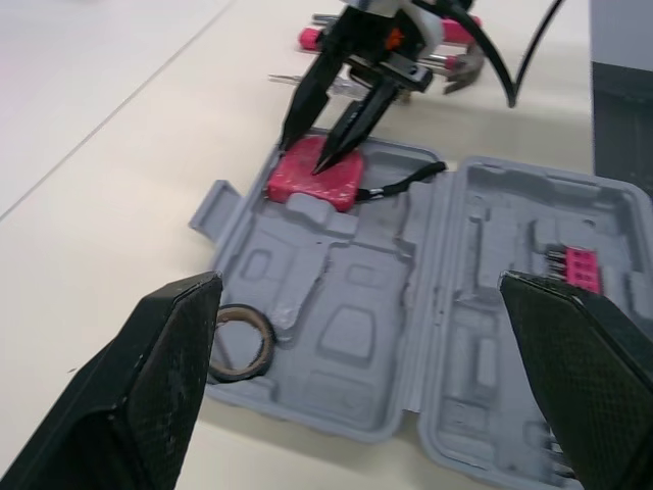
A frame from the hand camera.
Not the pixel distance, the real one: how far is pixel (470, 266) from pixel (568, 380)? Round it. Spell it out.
sixteen centimetres
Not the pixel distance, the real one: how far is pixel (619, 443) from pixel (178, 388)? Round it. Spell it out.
seven centimetres
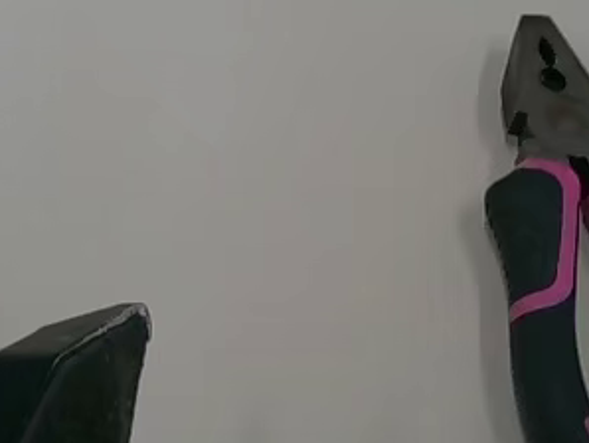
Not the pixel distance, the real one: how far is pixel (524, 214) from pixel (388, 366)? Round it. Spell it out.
five centimetres
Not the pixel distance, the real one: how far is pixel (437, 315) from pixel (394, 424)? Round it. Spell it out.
three centimetres
